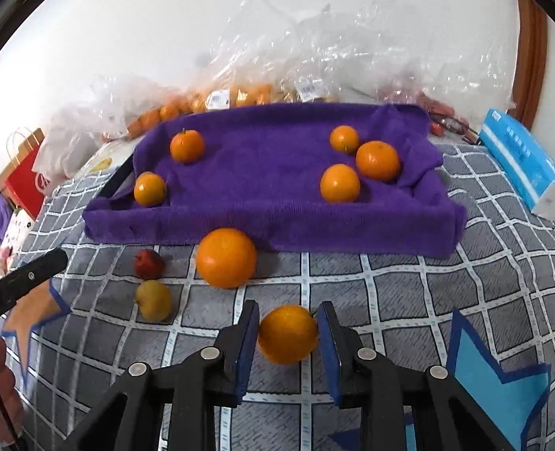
Query: how far away is the surface at (270, 299) from the camera in this shot
Options: 5.8 inches | 2.7 inches
Result: 5.8 inches
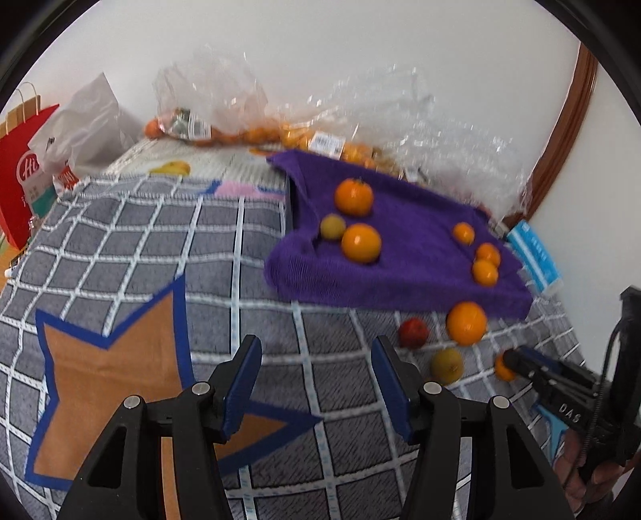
Query: how far away is the surface at (284, 467) from the camera in this shot
Options: 0.9 inches | 7.9 inches | 3.8 inches | 1.8 inches
Result: 3.8 inches
